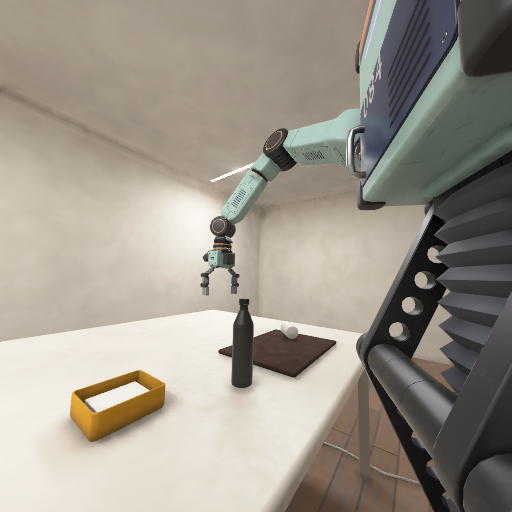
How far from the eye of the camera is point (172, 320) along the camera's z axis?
1.553 m

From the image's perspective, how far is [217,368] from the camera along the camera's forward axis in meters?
0.779

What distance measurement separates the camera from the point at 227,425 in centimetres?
48.6

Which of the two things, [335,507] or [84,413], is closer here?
[84,413]

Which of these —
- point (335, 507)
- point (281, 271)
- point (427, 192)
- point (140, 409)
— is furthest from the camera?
point (281, 271)

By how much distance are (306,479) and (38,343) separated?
1.508 m

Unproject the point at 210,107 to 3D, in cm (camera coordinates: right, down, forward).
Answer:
(-40.1, -131.0, 192.2)

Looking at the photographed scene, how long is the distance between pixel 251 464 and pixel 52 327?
2479mm

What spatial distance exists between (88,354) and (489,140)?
122.0cm

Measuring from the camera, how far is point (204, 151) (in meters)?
2.614

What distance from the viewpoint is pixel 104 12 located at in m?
1.237

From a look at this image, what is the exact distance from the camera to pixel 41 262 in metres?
1.955

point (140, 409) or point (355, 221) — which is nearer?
point (140, 409)

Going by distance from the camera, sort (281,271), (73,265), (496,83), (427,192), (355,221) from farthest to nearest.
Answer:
(281,271) > (355,221) > (73,265) > (427,192) > (496,83)

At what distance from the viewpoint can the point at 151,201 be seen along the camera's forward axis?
2.800 m

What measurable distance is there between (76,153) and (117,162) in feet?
1.234

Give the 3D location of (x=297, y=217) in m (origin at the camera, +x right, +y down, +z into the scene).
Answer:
(0.812, -0.753, 4.260)

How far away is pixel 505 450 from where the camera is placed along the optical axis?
0.352 ft

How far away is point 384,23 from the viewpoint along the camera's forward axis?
0.241m

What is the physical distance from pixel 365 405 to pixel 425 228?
1.318 meters

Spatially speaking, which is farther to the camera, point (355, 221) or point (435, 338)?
point (355, 221)

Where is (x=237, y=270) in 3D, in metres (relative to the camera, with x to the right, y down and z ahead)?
(-0.350, 0.274, 4.118)

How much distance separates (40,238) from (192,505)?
2.520 meters
